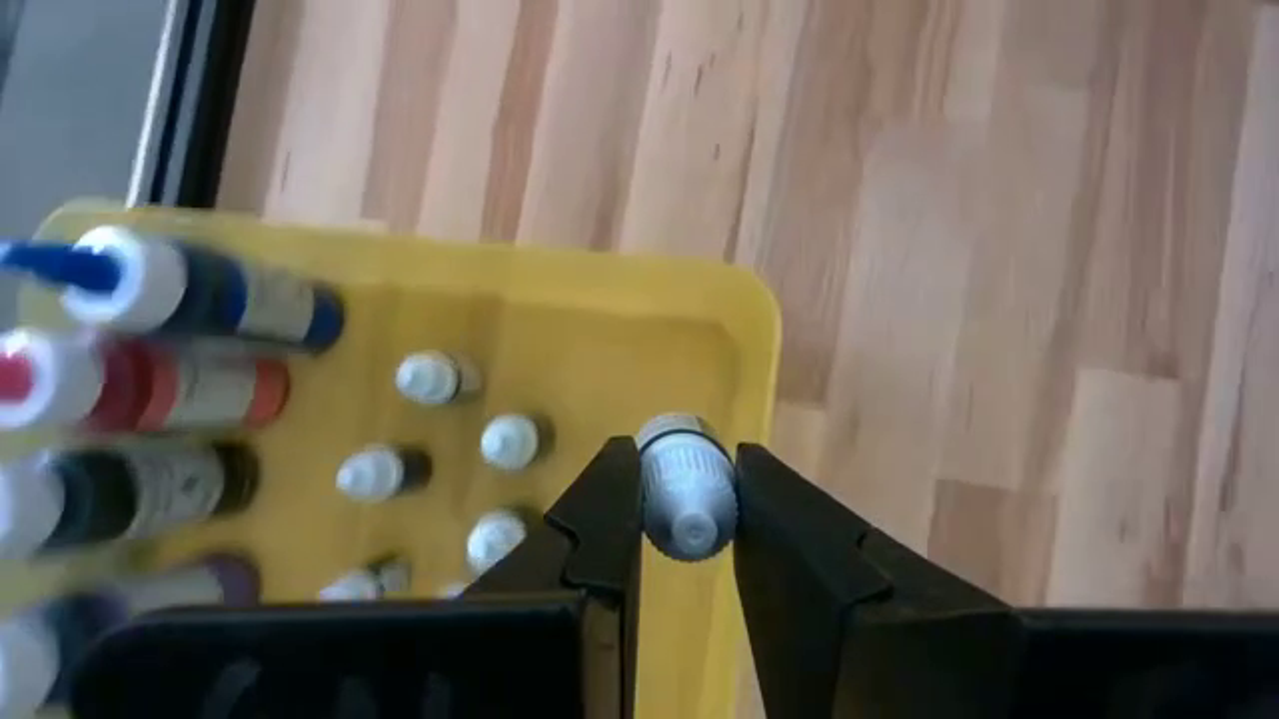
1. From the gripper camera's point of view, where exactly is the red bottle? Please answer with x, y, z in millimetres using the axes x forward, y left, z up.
(188, 164, -5)
